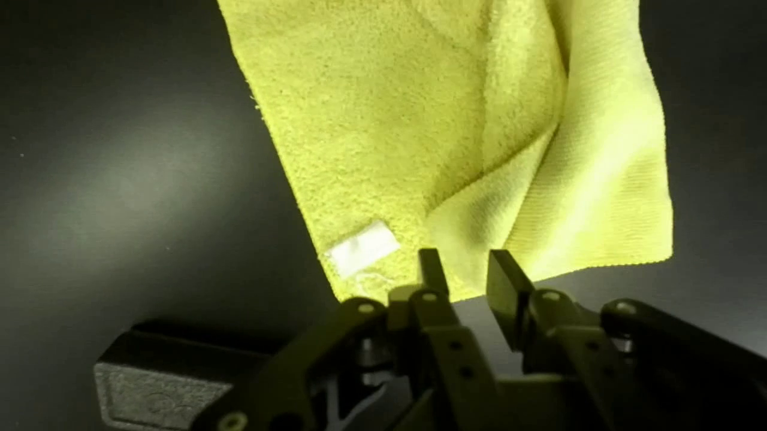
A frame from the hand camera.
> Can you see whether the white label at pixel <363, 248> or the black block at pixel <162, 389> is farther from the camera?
black block
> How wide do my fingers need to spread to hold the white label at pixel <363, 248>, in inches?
0.7
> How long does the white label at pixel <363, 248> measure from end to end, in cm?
3.4
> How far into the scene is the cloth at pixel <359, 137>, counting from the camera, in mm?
206
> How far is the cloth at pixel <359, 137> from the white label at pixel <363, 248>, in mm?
54
